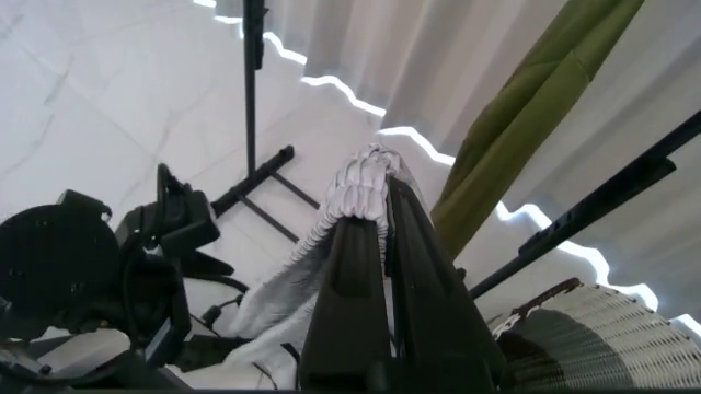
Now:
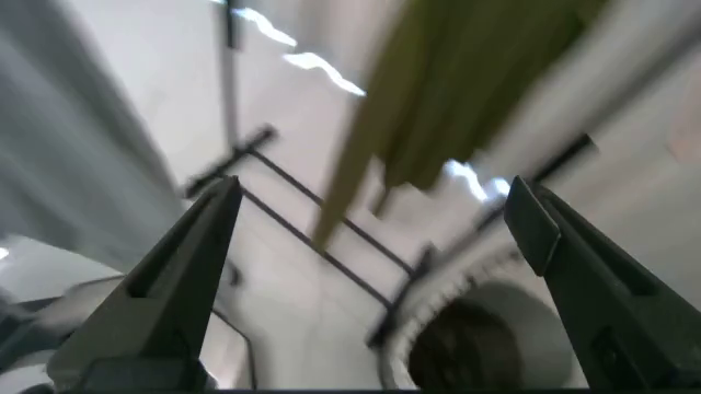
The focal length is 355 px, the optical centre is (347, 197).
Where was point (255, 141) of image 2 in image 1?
[275, 163]
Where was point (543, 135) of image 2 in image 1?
[574, 152]
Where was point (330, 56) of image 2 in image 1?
[346, 75]
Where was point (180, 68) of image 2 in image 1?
[196, 89]
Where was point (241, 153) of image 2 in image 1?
[264, 176]
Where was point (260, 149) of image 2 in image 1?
[279, 170]
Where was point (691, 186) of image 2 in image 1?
out of view
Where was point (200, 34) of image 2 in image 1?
[216, 55]
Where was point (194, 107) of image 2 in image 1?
[210, 129]
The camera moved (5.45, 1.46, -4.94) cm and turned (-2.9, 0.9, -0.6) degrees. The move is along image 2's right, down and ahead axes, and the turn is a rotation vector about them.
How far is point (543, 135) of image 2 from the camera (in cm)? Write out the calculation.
Same point in image 1: (574, 152)
Lens distortion: small
Without the rotation = (574, 152) rotated by (2.9, -0.9, 0.6) degrees = (568, 137)
Parallax in x = 568 − 543 = 25 px
Pixels from centre = 568 − 347 = 221 px
Depth = (focal length × move right − pixels from centre × move ahead) ÷ parallax = (355 × 5.45 − 221 × (-4.94)) ÷ 25 = (1934.75 − (-1091.74)) ÷ 25 = 3026.49 ÷ 25 = 121.1 cm
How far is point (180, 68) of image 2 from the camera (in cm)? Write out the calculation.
Same point in image 1: (196, 89)
Lens distortion: small
Without the rotation = (196, 89) rotated by (2.9, -0.9, 0.6) degrees = (188, 67)
Parallax in x = 188 − 180 = 8 px, too small to triangulate
Depth ≈ 136.6 cm
